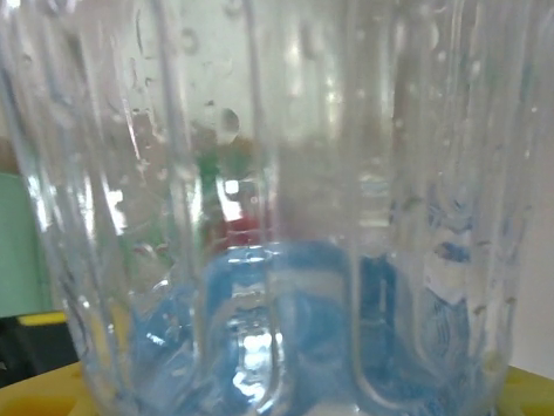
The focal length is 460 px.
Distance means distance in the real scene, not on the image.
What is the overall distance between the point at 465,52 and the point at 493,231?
88 mm

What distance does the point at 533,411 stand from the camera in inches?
2.66

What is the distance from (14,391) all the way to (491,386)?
0.079 metres

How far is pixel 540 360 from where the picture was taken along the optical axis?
0.982ft

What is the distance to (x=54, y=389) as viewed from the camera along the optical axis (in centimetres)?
7.6

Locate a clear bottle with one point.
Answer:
[298, 164]

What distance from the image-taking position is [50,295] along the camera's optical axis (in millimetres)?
672

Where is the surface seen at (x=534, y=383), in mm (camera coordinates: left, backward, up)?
(-43, -75, -30)

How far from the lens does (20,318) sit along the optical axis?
0.361 meters

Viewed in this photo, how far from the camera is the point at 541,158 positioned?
1.025ft

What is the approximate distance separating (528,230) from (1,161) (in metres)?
0.761

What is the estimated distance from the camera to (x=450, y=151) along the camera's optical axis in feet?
0.716

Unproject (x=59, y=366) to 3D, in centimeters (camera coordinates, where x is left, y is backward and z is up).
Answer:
(13.3, -28.4, -9.6)

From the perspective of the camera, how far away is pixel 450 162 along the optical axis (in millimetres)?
219

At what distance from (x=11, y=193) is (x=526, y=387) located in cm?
74.2

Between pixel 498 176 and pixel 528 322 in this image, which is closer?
pixel 498 176
